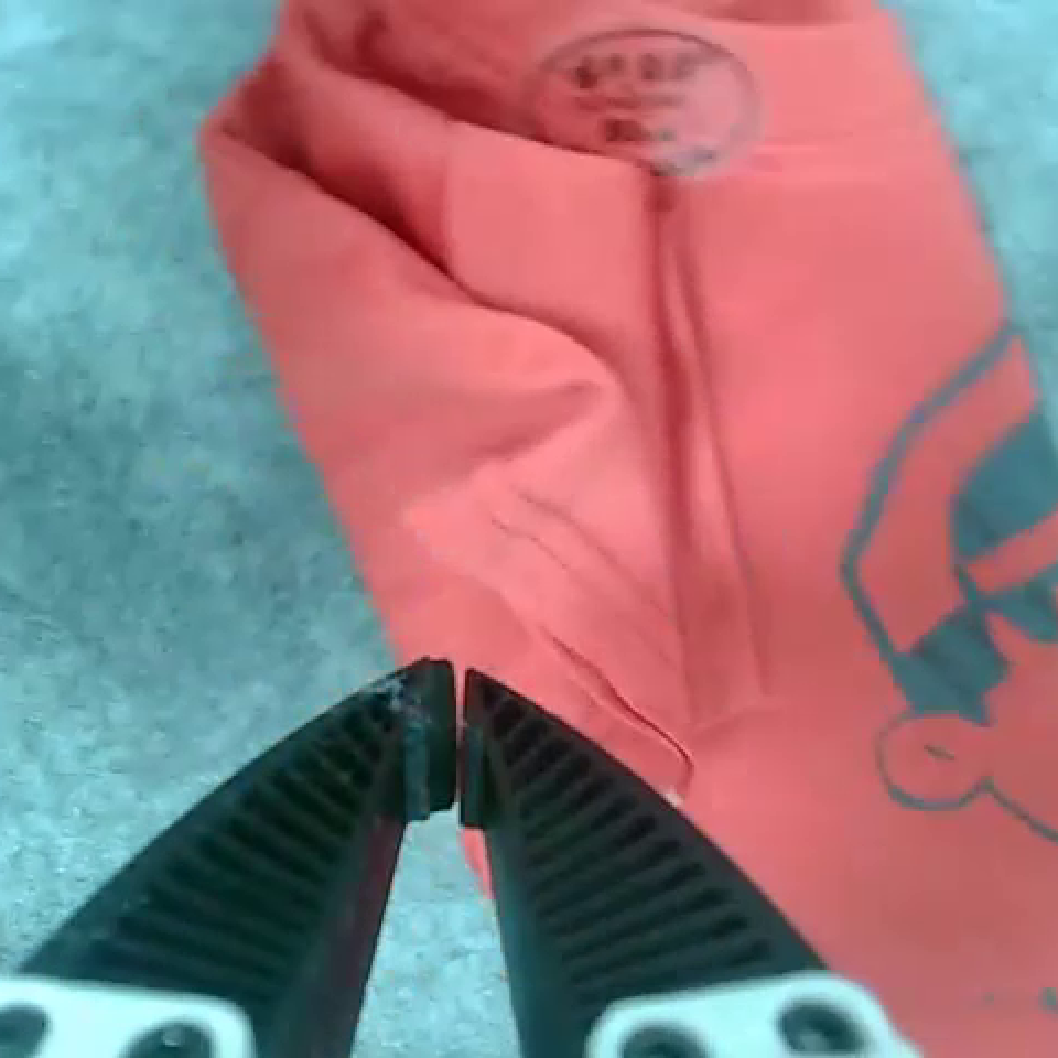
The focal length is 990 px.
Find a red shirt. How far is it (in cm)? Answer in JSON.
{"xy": [677, 441], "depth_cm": 17.8}
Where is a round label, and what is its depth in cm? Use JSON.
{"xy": [644, 93], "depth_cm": 16.1}
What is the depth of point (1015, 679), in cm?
20.8
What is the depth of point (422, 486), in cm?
17.5
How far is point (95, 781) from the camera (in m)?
0.220
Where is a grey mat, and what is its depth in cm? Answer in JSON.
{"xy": [18, 331], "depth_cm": 18.0}
